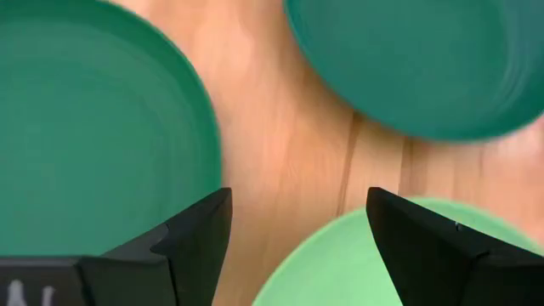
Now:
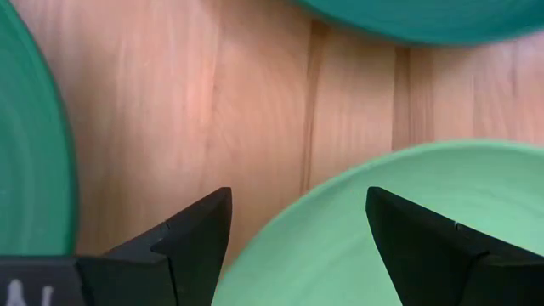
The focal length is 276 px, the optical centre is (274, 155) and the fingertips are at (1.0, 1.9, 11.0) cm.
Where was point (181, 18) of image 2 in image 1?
[273, 97]
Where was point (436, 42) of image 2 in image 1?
[426, 135]
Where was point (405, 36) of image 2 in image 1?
[405, 130]
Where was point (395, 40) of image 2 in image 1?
[400, 132]
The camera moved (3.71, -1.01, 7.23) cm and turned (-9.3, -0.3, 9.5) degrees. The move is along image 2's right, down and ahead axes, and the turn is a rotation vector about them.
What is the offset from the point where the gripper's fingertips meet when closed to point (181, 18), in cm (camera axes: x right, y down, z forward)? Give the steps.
Same point in image 1: (273, 97)
Lens distortion: small
Without the rotation = (273, 97) rotated by (9.3, 0.3, -9.5) degrees = (261, 49)
Shift in x = 261 − 181 = 80 px
Pixels from centre = 261 − 274 = -13 px
Depth = (focal length × move right − pixels from centre × move ahead) / shift = (276 × 3.71 − (-13) × 7.23) / 80 = (1023.96 − (-93.99)) / 80 = 1117.95 / 80 = 14.0 cm
Right of the camera = (x − centre x) × depth / focal length = (181 − 274) × 14.0 / 276 = -4.7 cm
Down from the camera = (y − centre y) × depth / focal length = (18 − 155) × 14.0 / 276 = -6.9 cm
From the fingertips = (right, down, depth) − fingertips = (-4.7, -6.9, 14.0) − (1.0, 1.9, 11.0) = (-5.7, -8.8, 3.0) cm
Between the fingers? no
